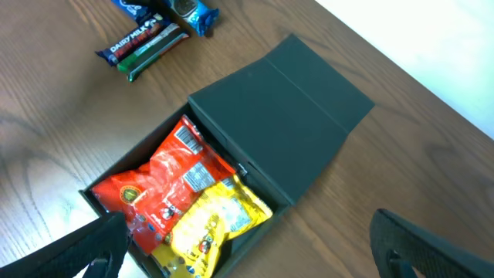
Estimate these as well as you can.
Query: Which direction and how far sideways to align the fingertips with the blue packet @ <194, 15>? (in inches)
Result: 3.5 in to the left.
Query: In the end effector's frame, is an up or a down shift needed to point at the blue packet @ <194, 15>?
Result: Up.
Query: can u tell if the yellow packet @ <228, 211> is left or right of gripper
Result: Left.
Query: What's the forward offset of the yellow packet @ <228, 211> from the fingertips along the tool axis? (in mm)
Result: 197 mm.
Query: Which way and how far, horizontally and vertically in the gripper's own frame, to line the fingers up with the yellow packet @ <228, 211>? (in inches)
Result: 0.9 in to the left / 6.4 in down.
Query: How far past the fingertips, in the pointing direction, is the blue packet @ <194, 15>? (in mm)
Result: 401 mm.
